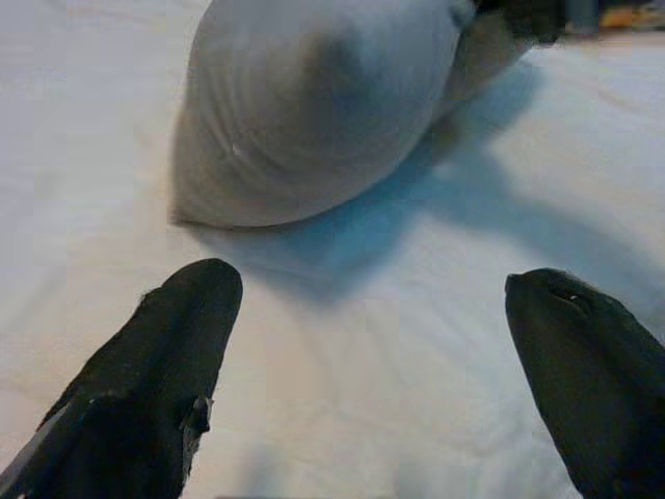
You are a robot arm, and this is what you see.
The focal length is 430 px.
In this image, the depth of the point at (310, 243) is roughly 32.2 centimeters.
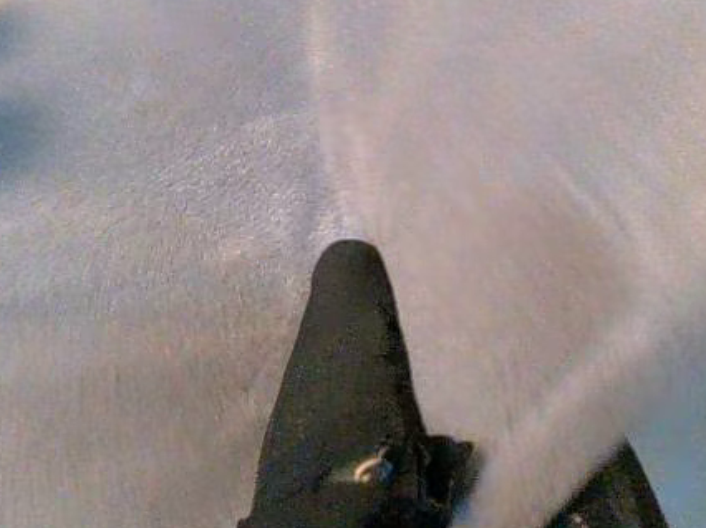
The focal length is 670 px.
In this image, the depth of the point at (252, 68) is roughly 11.6 centimeters.
